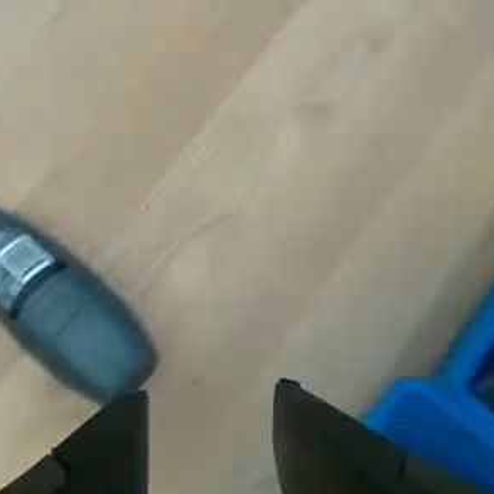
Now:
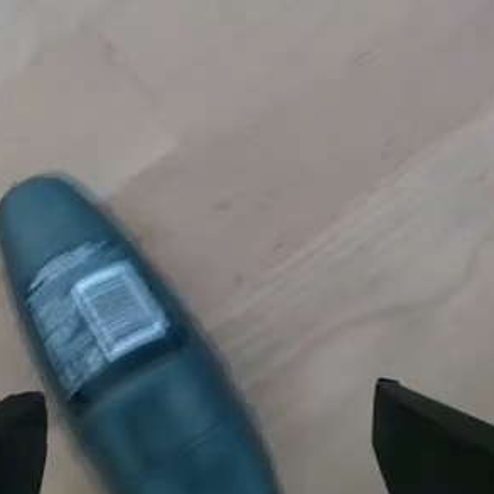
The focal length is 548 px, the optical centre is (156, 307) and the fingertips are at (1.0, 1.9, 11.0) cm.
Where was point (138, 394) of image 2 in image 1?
[41, 296]
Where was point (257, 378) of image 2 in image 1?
[140, 287]
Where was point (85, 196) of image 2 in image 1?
[0, 210]
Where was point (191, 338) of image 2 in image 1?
[72, 264]
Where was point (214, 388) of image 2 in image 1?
[87, 285]
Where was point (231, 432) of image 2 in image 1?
[104, 306]
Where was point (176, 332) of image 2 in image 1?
[59, 262]
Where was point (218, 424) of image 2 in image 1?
[93, 302]
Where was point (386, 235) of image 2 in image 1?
[196, 179]
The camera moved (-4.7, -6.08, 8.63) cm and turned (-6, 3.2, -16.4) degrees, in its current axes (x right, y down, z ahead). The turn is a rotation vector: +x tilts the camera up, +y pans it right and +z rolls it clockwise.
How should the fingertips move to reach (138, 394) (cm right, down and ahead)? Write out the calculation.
Same point in image 1: (41, 296)
Lens distortion: small
Corrected for the turn = (41, 296) rotated by (6, -3.2, 16.4) degrees = (24, 201)
Disparity in y = 201 - 394 = -193 px
Pixels from centre = 201 - 307 = -106 px
Depth = (focal length * move down - pixels from centre * move ahead) / disparity = (548 * (-6.08) - (-106) * 8.63) / (-193) = (-3331.84 - (-914.78)) / (-193) = -2417.06 / (-193) = 12.5 cm
Right of the camera = (x - centre x) * depth / focal length = (138 - 156) * 12.5 / 548 = -0.4 cm
Down from the camera = (y - centre y) * depth / focal length = (394 - 307) * 12.5 / 548 = 2.0 cm
From the fingertips = (right, down, depth) - fingertips = (-0.4, 2.0, 12.5) - (1.0, 1.9, 11.0) = (-1.4, 0.1, 1.5) cm
Would closing now pinch that exact spot? maybe
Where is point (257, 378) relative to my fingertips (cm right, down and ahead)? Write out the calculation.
Same point in image 1: (140, 287)
Lens distortion: small
Corrected for the turn = (140, 287) rotated by (6, -3.2, 16.4) degrees = (124, 222)
Disparity in y = 222 - 378 = -156 px
Pixels from centre = 222 - 307 = -85 px
Depth = (focal length * move down - pixels from centre * move ahead) / disparity = (548 * (-6.08) - (-85) * 8.63) / (-156) = (-3331.84 - (-733.55)) / (-156) = -2598.29 / (-156) = 16.7 cm
Right of the camera = (x - centre x) * depth / focal length = (257 - 156) * 16.7 / 548 = 3.1 cm
Down from the camera = (y - centre y) * depth / focal length = (378 - 307) * 16.7 / 548 = 2.2 cm
From the fingertips = (right, down, depth) - fingertips = (3.1, 2.2, 16.7) - (1.0, 1.9, 11.0) = (2.1, 0.3, 5.7) cm
Would closing now pinch that exact spot? no
